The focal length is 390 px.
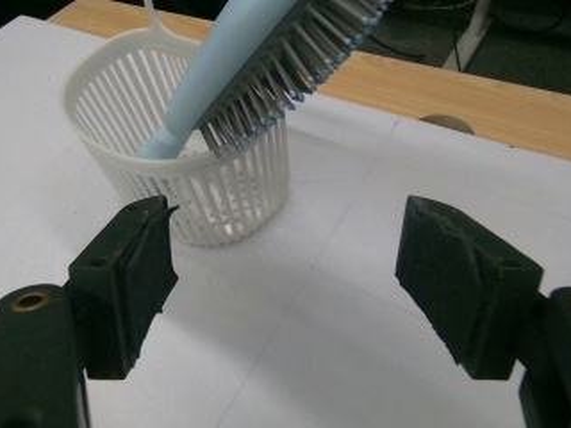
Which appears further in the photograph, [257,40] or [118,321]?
[257,40]

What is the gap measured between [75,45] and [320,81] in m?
0.419

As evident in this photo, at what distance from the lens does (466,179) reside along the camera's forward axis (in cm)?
27.2

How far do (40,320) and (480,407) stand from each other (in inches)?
7.96

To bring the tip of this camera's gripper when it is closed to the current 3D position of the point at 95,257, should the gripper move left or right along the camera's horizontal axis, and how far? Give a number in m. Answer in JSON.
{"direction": "left", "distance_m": 0.035}

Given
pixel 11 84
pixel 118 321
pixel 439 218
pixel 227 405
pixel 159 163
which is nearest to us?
pixel 118 321

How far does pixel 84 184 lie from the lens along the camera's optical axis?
0.299 meters

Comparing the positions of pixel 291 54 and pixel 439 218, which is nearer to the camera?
pixel 439 218

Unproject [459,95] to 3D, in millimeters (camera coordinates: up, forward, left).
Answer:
(104, 350, -151)

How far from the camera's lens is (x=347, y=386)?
20.1cm

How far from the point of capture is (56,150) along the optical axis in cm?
32.6

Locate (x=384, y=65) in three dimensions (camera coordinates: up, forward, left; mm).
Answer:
(144, 382, -95)

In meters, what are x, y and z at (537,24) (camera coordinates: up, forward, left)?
(0.711, 1.518, -0.939)

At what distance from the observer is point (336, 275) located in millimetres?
237

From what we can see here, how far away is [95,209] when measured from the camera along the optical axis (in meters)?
0.283

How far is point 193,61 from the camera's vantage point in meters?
0.139

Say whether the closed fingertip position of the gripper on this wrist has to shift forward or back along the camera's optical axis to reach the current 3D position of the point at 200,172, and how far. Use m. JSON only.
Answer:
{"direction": "forward", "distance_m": 0.073}

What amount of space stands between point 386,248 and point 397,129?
0.107 metres

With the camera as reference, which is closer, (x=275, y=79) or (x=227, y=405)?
(x=275, y=79)

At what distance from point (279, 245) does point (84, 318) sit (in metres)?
0.188

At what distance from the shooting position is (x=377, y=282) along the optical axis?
23.3 cm

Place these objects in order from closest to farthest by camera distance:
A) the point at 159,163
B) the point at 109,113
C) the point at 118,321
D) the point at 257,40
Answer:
the point at 118,321, the point at 257,40, the point at 159,163, the point at 109,113

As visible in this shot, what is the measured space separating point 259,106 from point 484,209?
7.02 inches

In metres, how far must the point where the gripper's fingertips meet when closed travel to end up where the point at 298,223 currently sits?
0.149

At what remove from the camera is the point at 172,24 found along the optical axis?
47.5 centimetres

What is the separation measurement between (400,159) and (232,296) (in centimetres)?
15.4

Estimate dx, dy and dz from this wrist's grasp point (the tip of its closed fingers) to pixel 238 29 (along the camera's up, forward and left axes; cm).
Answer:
(6.3, 0.5, 1.4)
